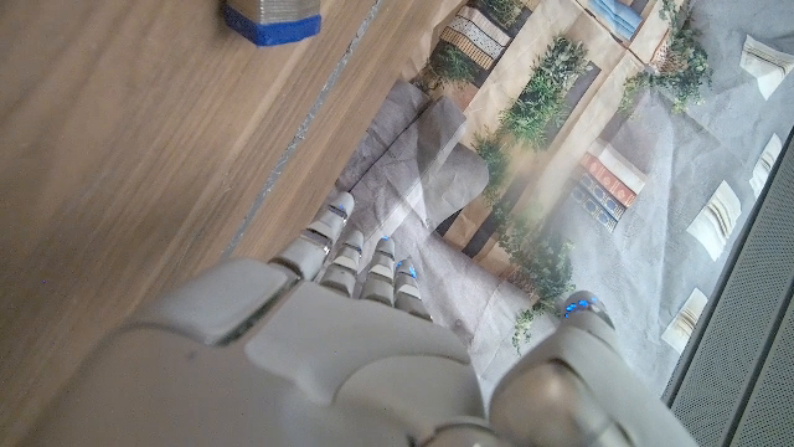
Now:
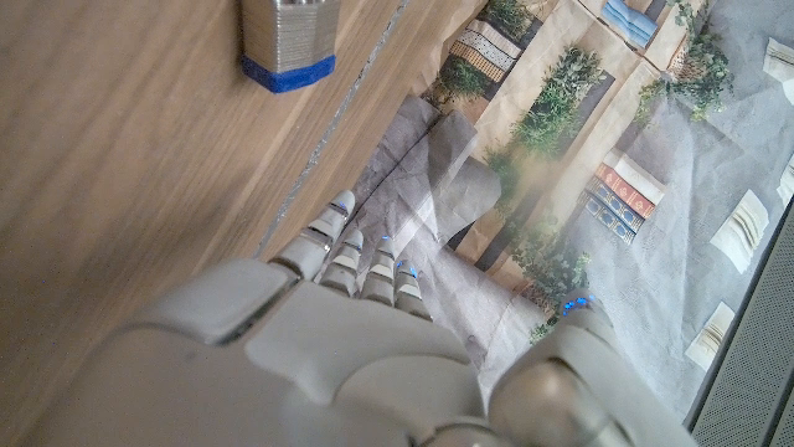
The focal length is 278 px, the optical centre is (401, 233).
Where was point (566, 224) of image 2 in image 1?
[551, 211]
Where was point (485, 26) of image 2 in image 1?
[475, 13]
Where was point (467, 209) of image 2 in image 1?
[455, 195]
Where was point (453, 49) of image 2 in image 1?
[443, 35]
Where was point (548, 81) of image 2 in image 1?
[537, 70]
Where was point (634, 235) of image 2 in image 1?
[616, 223]
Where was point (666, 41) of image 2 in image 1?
[650, 34]
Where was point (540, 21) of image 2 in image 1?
[529, 10]
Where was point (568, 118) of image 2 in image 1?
[555, 107]
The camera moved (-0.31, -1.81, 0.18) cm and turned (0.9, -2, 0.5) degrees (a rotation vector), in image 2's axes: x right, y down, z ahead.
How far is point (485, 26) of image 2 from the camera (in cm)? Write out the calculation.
Match in image 1: (475, 13)
Lens distortion: small, but non-square pixels can throw off triangulation
Estimated depth ≈ 56.3 cm
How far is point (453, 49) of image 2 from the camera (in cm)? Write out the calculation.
Match in image 1: (443, 35)
Lens distortion: small, but non-square pixels can throw off triangulation
Estimated depth ≈ 55.8 cm
